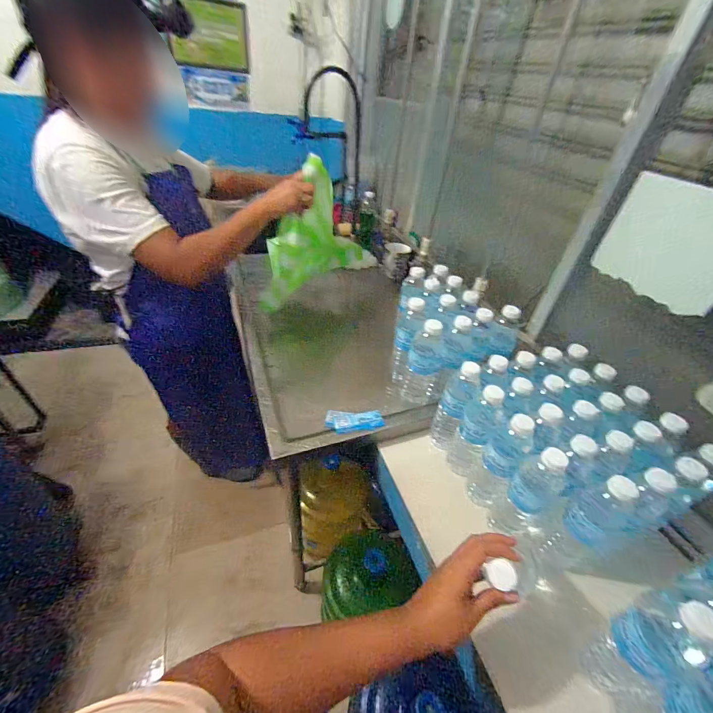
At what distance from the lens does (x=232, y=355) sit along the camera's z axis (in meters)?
1.151

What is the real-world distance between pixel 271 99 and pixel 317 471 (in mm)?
1630

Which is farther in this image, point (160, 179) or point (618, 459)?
point (160, 179)

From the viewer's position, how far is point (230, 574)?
4.211 ft

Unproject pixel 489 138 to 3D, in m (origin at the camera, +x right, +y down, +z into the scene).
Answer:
(0.440, -0.722, 1.107)

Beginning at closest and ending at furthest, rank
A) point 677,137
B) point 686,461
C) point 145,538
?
point 686,461, point 677,137, point 145,538

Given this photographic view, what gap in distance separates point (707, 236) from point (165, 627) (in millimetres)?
1686

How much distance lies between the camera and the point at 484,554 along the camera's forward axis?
0.382 meters

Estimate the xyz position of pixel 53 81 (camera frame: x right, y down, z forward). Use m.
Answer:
(-0.514, -0.468, 0.569)

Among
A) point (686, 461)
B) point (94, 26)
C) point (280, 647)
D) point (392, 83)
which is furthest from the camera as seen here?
point (392, 83)

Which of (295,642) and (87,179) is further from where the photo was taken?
(87,179)

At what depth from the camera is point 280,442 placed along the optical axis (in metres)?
0.625

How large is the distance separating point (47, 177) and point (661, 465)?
1.112m

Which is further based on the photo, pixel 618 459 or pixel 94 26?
pixel 94 26

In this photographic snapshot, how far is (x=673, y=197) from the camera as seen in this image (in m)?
0.519

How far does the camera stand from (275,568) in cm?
135.2

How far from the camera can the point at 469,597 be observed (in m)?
0.366

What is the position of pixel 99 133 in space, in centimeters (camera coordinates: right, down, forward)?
(-50.3, -43.6, 65.4)

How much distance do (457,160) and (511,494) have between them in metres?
1.139

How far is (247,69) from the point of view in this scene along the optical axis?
144.7 centimetres

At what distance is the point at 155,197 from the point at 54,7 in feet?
0.968

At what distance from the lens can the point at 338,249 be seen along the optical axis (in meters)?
0.916

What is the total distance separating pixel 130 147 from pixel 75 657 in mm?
1369
